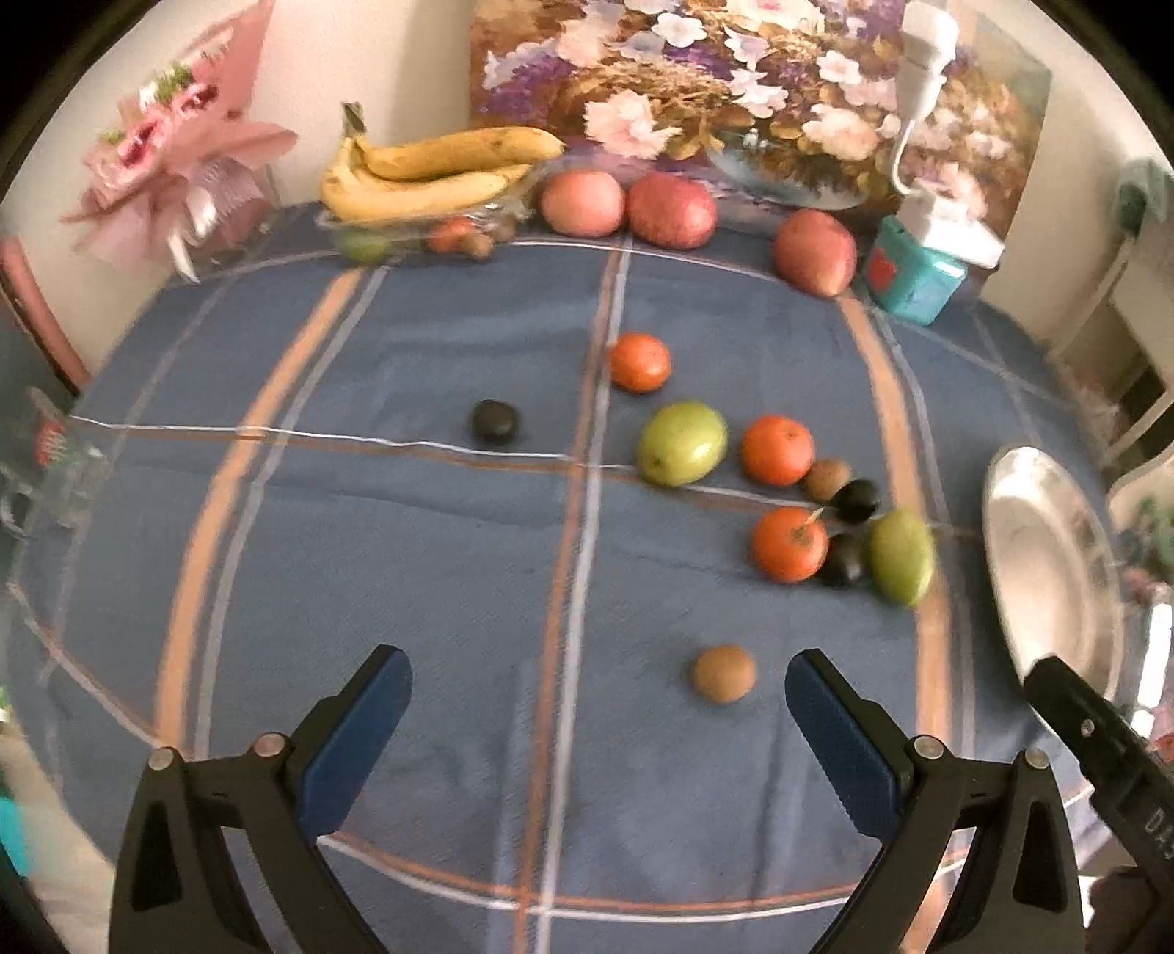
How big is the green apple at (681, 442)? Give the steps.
Real span ≈ 4.2 cm
Edges: (675, 403), (688, 483)
Span in the image = sqrt((688 - 675)^2 + (483 - 403)^2) = 81 px
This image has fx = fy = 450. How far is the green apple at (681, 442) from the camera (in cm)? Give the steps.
Distance from the camera = focal length * real span / span in the image = 450 * 4.2 / 81 = 23.3 cm
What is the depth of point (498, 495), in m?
0.229
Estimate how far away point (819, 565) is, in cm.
20.3
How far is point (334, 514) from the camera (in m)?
0.219
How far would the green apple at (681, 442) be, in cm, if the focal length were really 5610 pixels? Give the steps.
Distance from the camera = focal length * real span / span in the image = 5610 * 4.2 / 81 = 290.9 cm
